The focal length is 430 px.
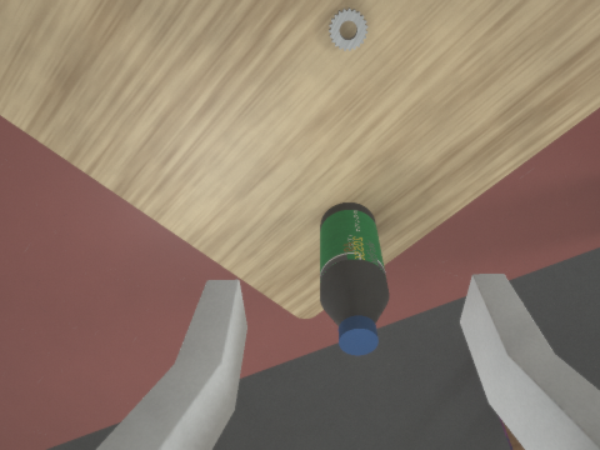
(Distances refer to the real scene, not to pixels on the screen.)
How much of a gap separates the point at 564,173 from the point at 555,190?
0.020 m

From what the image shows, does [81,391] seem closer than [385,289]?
No

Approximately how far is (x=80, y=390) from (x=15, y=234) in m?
0.273

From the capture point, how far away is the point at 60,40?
1.195 ft

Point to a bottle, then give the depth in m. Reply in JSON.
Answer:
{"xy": [353, 275], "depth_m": 0.343}

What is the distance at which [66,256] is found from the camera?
494 millimetres

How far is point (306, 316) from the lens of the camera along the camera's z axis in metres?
0.530

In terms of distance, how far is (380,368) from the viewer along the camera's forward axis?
6.162 ft

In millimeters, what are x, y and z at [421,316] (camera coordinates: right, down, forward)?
(494, 372, 1695)

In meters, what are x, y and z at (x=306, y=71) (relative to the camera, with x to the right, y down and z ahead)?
(0.006, -0.132, 0.367)

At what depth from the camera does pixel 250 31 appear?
1.154 feet

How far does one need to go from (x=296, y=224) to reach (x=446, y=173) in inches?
6.38

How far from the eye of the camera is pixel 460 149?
39.9 cm

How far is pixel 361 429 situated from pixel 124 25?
220.3 centimetres

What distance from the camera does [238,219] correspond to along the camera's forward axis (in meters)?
0.454

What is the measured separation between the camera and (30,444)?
0.713 meters

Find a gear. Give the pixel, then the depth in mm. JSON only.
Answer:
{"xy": [341, 19], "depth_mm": 335}
